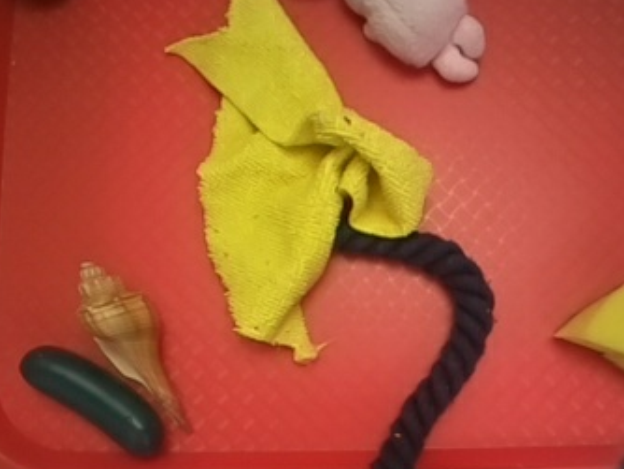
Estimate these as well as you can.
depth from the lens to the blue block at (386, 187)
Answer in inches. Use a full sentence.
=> I don't see the blue block anywhere in the frame.
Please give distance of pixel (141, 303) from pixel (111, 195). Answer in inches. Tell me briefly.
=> That's roughly 2.4in.
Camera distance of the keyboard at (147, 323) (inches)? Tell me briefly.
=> I can't see the keyboard here.
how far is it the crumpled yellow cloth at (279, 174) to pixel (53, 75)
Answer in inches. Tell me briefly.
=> Roughly 5.0in.
